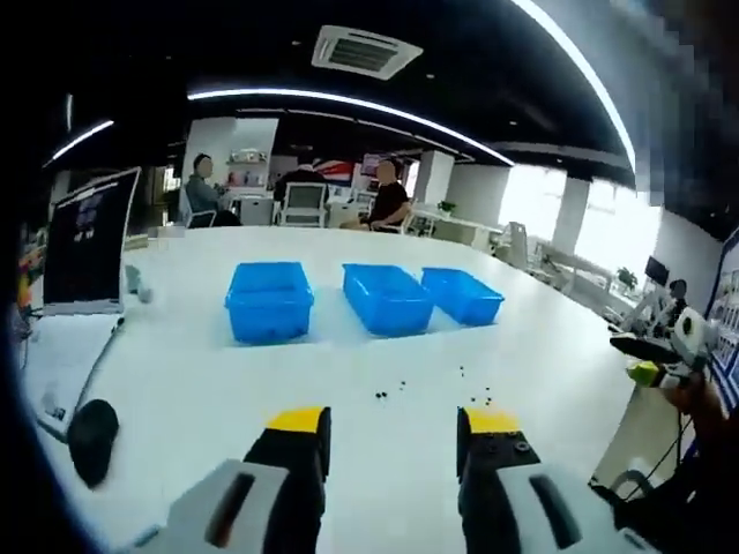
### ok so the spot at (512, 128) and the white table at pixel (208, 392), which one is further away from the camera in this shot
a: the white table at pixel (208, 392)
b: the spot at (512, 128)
b

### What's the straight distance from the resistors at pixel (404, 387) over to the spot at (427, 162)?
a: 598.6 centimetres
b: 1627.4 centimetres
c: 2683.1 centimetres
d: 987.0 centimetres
a

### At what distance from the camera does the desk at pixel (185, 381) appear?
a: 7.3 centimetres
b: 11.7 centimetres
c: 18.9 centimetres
c

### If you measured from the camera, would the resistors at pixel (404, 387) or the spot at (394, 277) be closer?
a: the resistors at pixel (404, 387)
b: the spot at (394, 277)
a

